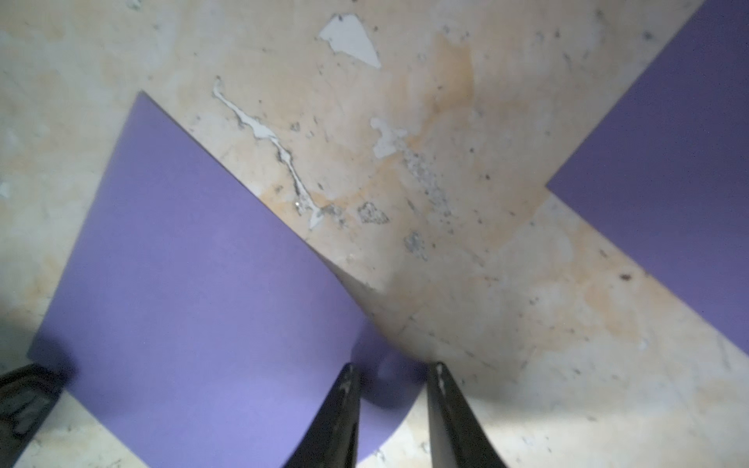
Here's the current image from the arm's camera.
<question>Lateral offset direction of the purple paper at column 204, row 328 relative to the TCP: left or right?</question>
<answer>left</answer>
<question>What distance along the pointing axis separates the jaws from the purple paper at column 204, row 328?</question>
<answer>15 mm</answer>
